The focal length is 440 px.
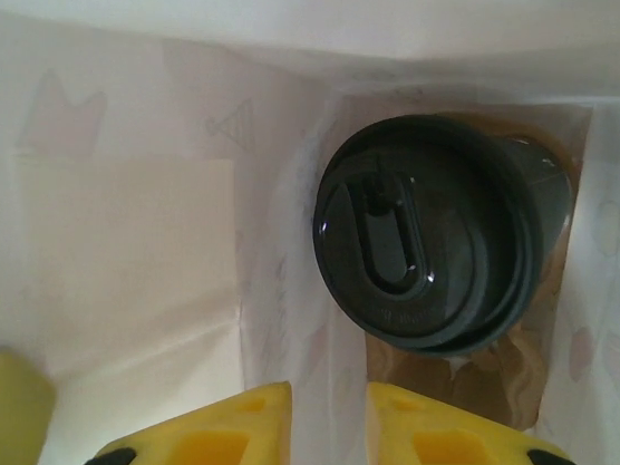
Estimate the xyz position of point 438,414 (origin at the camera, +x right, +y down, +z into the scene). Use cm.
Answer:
(2.2, 3.1, 7.3)

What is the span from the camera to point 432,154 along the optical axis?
0.14 m

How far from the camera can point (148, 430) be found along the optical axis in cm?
7.0

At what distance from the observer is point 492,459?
0.201 ft

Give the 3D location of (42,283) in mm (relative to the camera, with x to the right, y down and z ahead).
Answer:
(-48, 9, 80)

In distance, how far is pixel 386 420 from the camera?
2.84 inches

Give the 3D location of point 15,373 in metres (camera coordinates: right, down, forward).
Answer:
(-0.050, 0.024, 0.075)

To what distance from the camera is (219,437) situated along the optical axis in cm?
7.1

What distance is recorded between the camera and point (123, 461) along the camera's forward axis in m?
0.06

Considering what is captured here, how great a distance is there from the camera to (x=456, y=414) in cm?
7.3

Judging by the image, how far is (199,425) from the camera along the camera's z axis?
72 millimetres

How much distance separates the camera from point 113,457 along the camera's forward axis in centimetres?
6.3
